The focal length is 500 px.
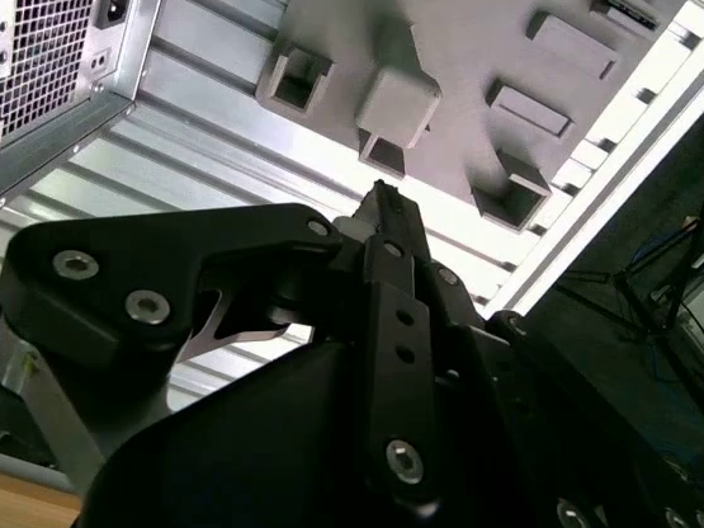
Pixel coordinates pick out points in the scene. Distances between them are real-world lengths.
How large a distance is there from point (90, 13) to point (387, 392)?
0.280 m

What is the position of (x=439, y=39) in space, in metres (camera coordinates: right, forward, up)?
(0.056, 0.313, 0.142)

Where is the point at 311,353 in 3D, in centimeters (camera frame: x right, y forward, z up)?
(-0.7, 8.6, -1.5)

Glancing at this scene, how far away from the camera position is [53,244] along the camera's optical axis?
0.251 ft

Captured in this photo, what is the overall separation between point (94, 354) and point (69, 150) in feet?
0.809

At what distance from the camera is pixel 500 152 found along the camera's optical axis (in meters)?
0.351

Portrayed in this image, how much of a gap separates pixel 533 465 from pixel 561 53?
0.301 metres

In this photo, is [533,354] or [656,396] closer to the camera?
[533,354]

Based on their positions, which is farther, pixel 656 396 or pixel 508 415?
pixel 656 396

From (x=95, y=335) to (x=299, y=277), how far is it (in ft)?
0.165

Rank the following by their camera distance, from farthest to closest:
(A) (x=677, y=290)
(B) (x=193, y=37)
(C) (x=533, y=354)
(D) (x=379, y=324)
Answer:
1. (A) (x=677, y=290)
2. (B) (x=193, y=37)
3. (C) (x=533, y=354)
4. (D) (x=379, y=324)

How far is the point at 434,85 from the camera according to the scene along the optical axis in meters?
0.199

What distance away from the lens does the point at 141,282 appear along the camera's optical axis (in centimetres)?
7.8

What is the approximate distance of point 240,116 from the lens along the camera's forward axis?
0.354m

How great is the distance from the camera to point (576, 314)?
146.5 cm

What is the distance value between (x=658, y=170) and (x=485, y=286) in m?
1.049

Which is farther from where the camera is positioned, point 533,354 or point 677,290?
point 677,290

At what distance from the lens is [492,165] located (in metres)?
0.360

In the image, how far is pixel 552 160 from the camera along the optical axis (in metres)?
0.355

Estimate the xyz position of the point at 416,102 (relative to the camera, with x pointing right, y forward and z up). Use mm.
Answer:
(26, 199, 65)

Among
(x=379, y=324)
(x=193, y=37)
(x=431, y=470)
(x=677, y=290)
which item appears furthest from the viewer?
(x=677, y=290)

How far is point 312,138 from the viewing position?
361mm

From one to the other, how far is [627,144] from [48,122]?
371 millimetres
